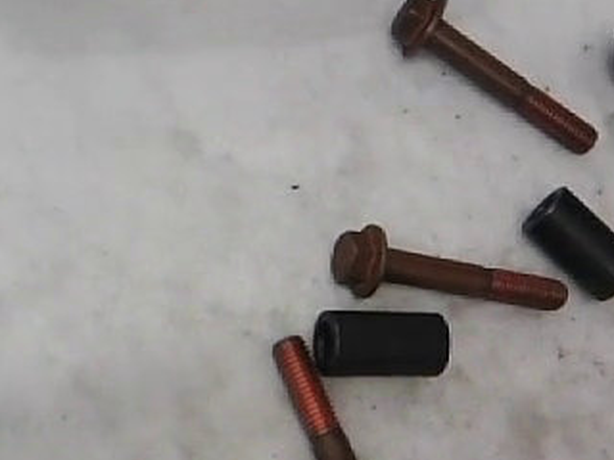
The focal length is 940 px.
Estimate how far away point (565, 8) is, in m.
0.32
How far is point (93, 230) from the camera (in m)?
0.24
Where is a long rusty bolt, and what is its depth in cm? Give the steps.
Location: (421, 27)
Opposite edges: (403, 6), (559, 143)
Size in the image = sqrt((559 - 403)**2 + (143 - 6)**2) = 208 px
Real size ~ 6.6 cm
Distance from the camera = focal length * real size / size in the image = 940 * 6.6 / 208 = 29.8 cm
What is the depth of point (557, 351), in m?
0.29
